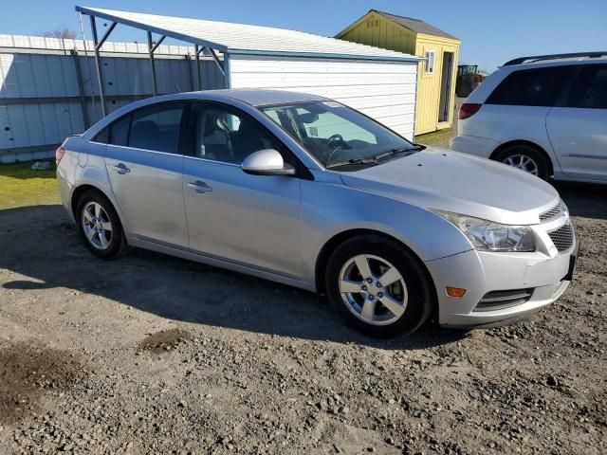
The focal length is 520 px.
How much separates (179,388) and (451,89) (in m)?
15.7

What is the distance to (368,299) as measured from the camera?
138 inches

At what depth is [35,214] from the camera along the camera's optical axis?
6.84 m

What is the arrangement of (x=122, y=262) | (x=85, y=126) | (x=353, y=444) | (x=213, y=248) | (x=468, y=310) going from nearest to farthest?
(x=353, y=444)
(x=468, y=310)
(x=213, y=248)
(x=122, y=262)
(x=85, y=126)

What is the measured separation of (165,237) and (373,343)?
208 centimetres

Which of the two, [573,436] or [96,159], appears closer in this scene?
[573,436]

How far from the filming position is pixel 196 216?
13.9ft

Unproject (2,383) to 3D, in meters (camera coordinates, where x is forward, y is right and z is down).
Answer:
(3.12, -1.79, 0.93)

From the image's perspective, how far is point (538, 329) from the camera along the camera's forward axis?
3.65 metres

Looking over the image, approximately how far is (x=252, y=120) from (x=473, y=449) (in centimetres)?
271

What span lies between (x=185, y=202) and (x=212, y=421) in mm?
1999

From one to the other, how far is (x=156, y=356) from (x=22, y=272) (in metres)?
2.30

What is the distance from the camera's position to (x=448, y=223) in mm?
3176

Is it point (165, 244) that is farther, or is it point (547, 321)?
point (165, 244)

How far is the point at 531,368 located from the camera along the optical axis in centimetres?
318

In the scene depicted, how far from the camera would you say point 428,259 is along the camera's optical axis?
320 cm

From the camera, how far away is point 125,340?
143 inches

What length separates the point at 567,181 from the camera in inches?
299

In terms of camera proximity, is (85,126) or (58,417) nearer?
(58,417)

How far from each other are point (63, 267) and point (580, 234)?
537cm

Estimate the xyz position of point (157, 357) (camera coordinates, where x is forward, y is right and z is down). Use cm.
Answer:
(340, -95, 85)

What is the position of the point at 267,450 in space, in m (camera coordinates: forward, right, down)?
(2.53, -0.17, 1.08)

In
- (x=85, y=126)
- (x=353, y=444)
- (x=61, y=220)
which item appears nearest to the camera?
(x=353, y=444)
